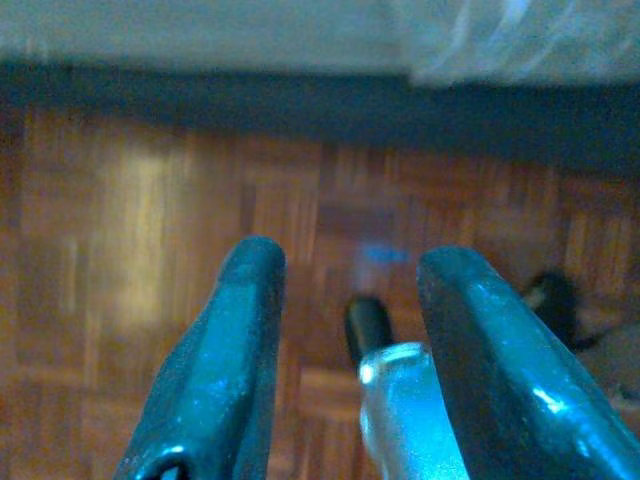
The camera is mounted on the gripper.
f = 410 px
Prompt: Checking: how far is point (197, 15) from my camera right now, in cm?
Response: around 30.3 cm

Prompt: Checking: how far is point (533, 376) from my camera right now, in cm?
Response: around 5.7 cm

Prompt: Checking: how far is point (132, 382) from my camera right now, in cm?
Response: around 66.5 cm

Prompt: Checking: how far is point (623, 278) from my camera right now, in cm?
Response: around 66.1 cm

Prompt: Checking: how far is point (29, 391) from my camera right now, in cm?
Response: around 66.8 cm

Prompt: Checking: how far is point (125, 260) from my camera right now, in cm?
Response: around 65.8 cm

